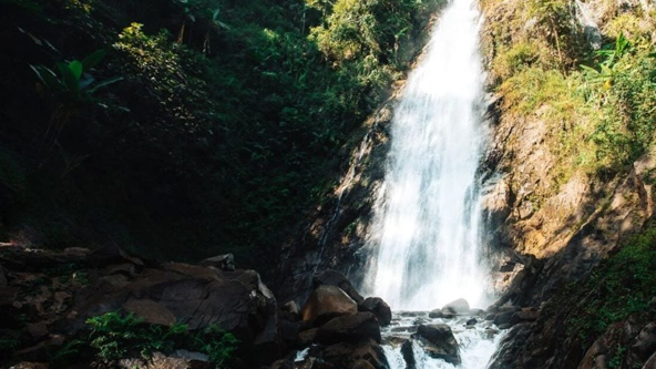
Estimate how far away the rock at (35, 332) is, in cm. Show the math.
Edge pixels: (24, 330), (48, 330)
Real span: about 37.4 cm
Apparent span = 48 - 24 = 24 px
Focal length: about 440 px
Distance from the camera = focal length * real span / apparent span = 440 * 37.4 / 24 = 685.7 cm
